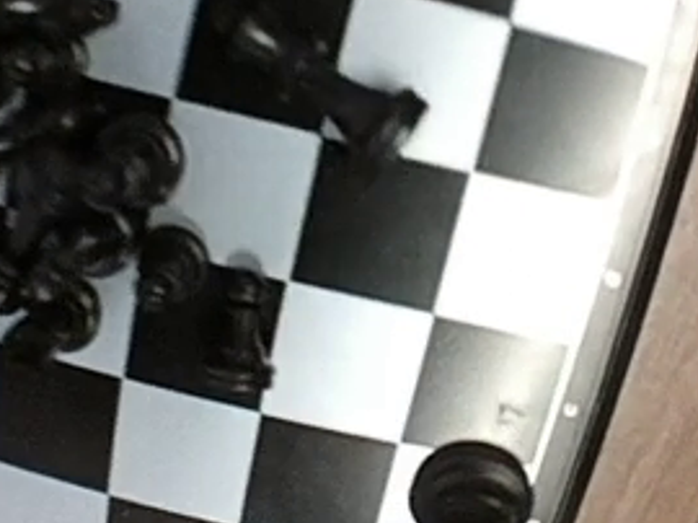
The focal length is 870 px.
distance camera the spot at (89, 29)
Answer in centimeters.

16.2

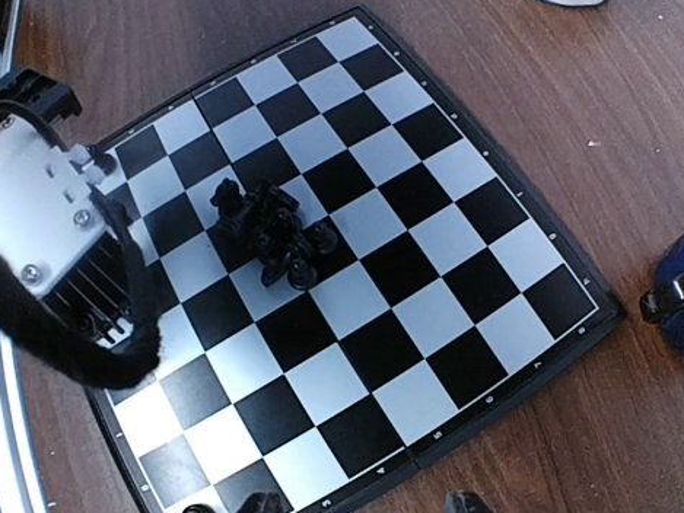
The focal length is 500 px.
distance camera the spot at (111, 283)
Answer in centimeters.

15.0

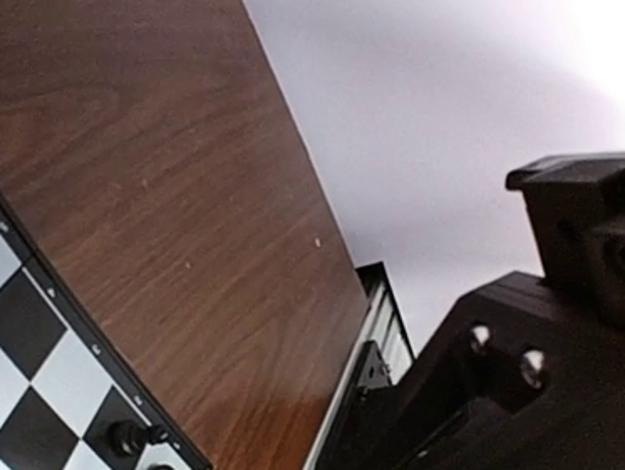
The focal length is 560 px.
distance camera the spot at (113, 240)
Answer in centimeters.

27.6

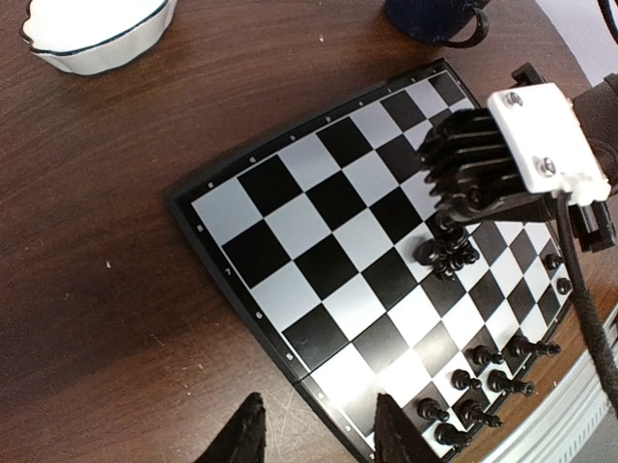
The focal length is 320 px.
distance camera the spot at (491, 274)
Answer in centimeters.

23.7

